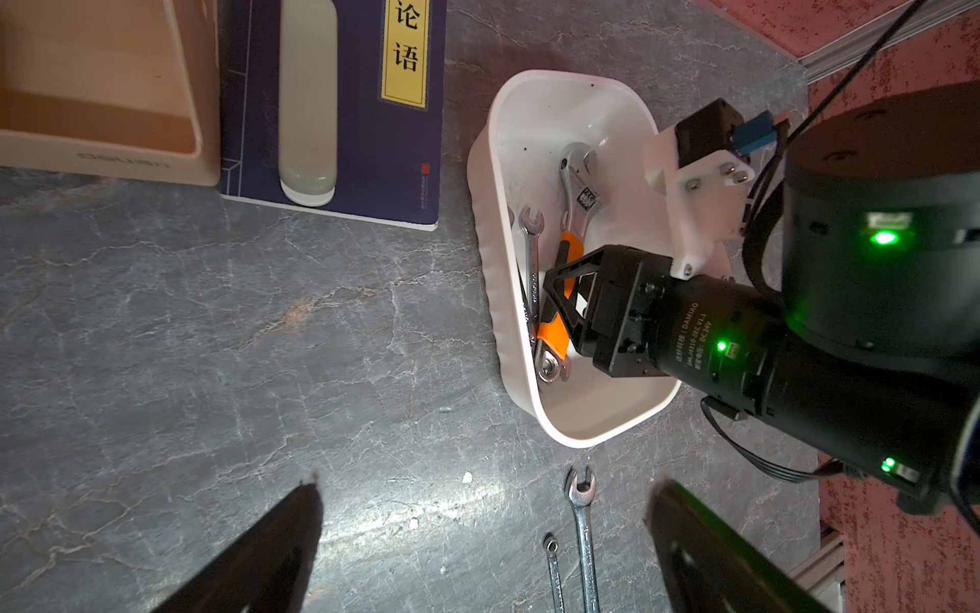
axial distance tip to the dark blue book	23 cm
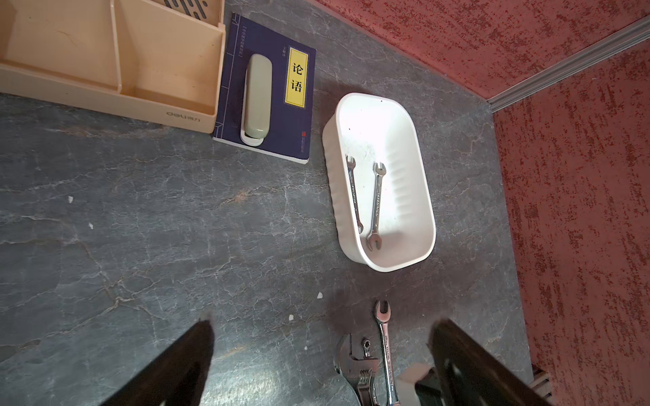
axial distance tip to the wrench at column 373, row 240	25 cm
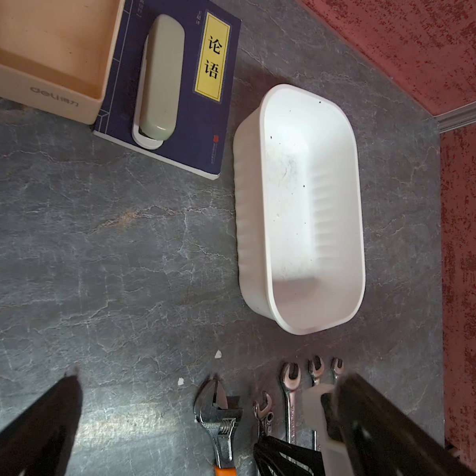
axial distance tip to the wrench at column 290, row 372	17 cm
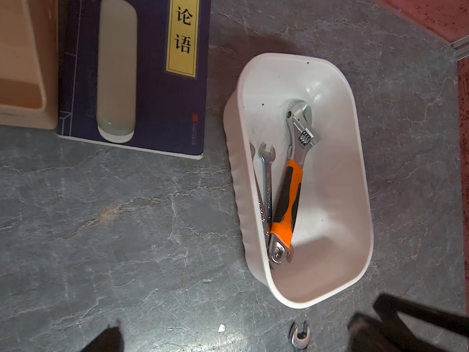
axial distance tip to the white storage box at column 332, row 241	22 cm
